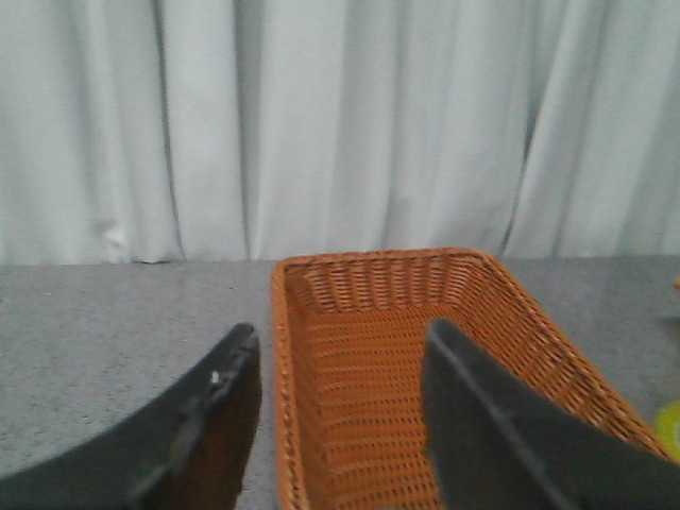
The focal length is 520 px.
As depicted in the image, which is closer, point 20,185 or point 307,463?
point 307,463

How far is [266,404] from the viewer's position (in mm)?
445

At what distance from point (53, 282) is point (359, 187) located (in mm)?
377

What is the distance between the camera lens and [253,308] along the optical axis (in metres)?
0.58

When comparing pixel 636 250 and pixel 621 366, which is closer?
pixel 621 366

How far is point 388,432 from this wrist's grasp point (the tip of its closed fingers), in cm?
32.0

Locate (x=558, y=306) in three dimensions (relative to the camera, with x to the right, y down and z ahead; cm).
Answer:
(25.3, 8.5, 61.2)

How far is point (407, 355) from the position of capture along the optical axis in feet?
1.63

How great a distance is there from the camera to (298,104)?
589 mm

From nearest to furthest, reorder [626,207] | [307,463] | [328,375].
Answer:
[307,463] → [328,375] → [626,207]

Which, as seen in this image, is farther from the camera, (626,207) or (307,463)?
(626,207)

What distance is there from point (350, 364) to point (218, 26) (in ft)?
1.20

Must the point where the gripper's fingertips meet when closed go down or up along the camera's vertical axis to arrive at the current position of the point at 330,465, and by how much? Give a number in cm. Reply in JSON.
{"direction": "down", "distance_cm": 13.3}

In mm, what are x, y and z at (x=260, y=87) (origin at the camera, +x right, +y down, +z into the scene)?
(-90, -164, 590)

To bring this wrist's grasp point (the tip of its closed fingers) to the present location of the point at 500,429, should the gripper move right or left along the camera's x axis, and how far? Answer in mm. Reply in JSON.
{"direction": "right", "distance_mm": 24}

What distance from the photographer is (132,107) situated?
562mm

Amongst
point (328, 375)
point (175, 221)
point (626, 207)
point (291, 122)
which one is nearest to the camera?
point (328, 375)

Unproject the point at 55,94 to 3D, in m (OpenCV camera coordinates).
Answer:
(-0.300, -0.147, 0.556)

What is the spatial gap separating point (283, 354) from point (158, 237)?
31.0cm

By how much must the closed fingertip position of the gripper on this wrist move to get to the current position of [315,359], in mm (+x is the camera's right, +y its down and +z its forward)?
(-23, 83, 368)

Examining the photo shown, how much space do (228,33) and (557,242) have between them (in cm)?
50.9

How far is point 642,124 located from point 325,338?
47.8cm

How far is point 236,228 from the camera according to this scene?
25.57 inches

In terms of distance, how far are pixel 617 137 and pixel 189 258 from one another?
0.57 metres

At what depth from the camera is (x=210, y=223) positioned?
0.64m

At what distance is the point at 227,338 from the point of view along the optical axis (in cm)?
9.8

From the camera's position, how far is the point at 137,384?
46.5cm
